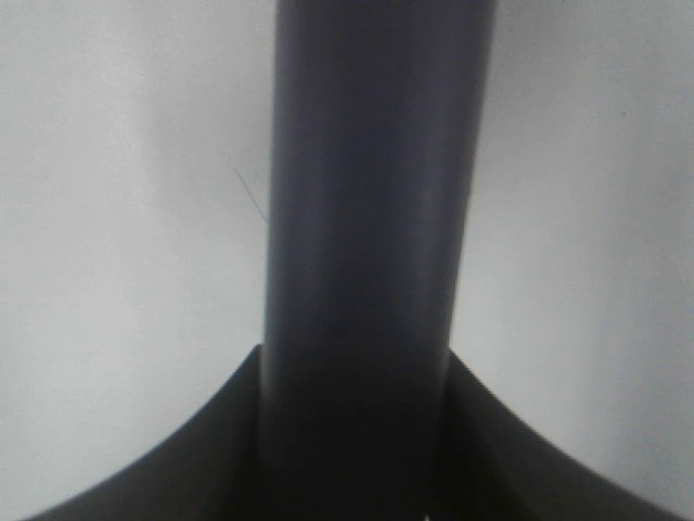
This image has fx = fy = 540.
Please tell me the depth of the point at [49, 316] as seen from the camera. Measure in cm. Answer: Somewhere near 17.2 cm.
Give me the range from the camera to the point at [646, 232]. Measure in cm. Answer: Roughly 18.5 cm from the viewpoint.
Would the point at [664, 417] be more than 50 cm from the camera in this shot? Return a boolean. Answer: false
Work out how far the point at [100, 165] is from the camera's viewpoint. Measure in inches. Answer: Close to 6.1 in.
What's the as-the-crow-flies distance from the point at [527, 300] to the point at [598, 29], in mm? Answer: It's about 88 mm.
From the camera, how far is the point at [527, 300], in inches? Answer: The camera is 7.5 in from the point at [527, 300].
